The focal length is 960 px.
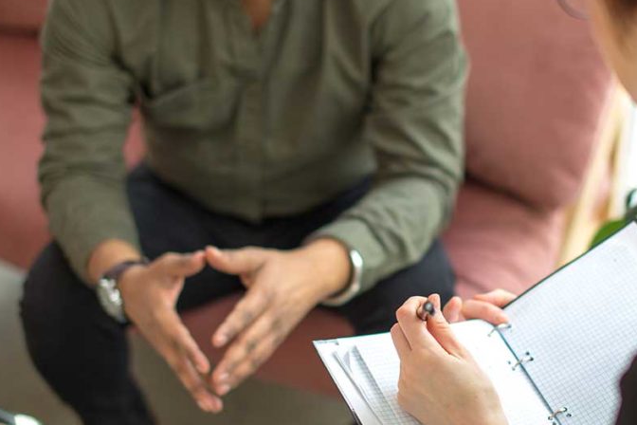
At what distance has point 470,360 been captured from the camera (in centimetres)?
93

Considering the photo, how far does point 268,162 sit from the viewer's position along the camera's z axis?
1.44 meters

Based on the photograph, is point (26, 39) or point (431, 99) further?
point (26, 39)

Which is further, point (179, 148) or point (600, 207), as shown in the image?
point (600, 207)

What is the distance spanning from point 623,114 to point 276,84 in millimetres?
771

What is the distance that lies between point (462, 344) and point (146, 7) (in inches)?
27.2

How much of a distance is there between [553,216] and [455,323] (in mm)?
659

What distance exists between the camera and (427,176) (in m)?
1.38

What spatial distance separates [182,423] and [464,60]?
841 mm

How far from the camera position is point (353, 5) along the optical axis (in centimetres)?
132

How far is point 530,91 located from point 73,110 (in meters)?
0.71

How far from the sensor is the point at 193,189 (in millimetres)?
1517

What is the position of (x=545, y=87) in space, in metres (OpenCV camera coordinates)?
(0.37, -0.20, 1.54)

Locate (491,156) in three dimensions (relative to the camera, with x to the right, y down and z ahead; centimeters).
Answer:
(29, -9, 157)

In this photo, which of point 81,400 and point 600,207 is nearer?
point 81,400

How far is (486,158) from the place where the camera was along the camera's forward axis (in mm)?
1574

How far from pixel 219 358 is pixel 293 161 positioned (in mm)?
317

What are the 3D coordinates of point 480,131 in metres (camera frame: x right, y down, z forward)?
(0.27, -0.13, 1.57)

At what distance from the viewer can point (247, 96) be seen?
140 cm

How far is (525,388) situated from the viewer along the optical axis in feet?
3.15

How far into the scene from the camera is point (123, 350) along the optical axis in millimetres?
1454
